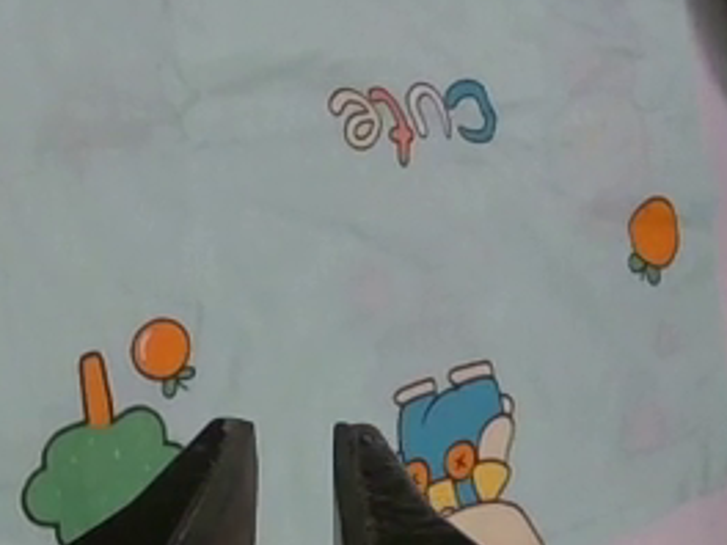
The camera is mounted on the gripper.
[request] How long would a straight line from pixel (x=532, y=12) to pixel (x=505, y=499) be?
[A] 201 millimetres [B] 94 millimetres [C] 430 millimetres
[reply] A
[request] Measured from the camera, is pixel (x=684, y=130) farther than pixel (x=568, y=483)?
[A] Yes [B] No
[reply] A
[request] What is the distance between the camera and pixel (x=505, y=499)?
[A] 228 millimetres [B] 122 millimetres [C] 427 millimetres
[reply] C
[request] I'd like the distance from the camera to pixel (x=532, y=12).
[A] 96 millimetres [B] 209 millimetres [C] 456 millimetres
[reply] C
[request] depth from camera for pixel (x=436, y=505)
[A] 404 millimetres [B] 250 millimetres [C] 652 millimetres
[reply] A
[request] I'd like the distance from the camera to pixel (x=337, y=375).
[A] 168 millimetres [B] 252 millimetres [C] 376 millimetres
[reply] C
[request] How long would a straight line from pixel (x=329, y=48) to pixel (x=436, y=505) be?
[A] 121 millimetres [B] 172 millimetres
[reply] B
